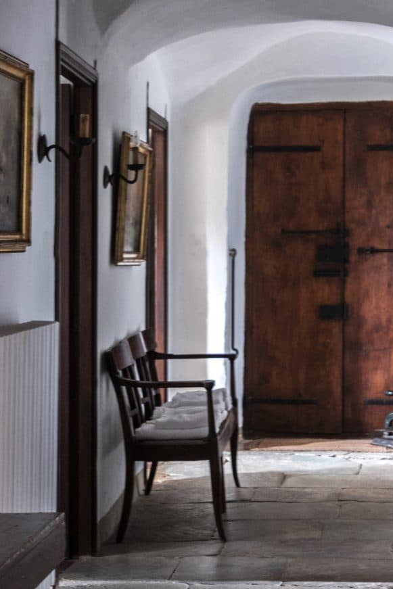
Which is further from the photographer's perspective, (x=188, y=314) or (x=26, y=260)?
(x=188, y=314)

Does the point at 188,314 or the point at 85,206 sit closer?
the point at 85,206

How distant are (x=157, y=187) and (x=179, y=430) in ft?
9.06

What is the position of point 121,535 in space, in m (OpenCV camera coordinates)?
(-0.34, 1.09, 5.71)

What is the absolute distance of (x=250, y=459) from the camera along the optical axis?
792 cm

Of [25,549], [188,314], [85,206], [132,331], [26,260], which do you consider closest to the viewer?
[25,549]

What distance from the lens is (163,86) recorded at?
807cm

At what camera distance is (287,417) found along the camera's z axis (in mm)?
9009

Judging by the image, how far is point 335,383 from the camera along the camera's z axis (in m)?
8.93

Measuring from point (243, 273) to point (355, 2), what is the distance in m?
3.58

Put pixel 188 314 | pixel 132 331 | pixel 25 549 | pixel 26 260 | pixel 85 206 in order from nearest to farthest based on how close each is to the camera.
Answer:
pixel 25 549 < pixel 26 260 < pixel 85 206 < pixel 132 331 < pixel 188 314

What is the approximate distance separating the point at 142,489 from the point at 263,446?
1778mm

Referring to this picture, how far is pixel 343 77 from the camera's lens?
8647 millimetres

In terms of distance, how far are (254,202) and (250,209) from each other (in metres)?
0.06

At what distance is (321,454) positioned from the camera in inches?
318

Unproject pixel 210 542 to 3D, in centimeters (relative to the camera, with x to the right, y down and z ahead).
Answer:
(6, 110, 559)

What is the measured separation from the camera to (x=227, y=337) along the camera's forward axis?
8.97 meters

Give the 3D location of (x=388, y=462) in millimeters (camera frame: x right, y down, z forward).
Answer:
(1186, 1039, 7730)

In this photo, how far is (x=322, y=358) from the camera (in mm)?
8957

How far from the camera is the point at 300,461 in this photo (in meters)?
7.83

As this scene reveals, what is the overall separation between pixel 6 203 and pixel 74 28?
1294mm

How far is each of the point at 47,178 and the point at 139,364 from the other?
76.6 inches

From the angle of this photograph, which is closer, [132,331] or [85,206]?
[85,206]
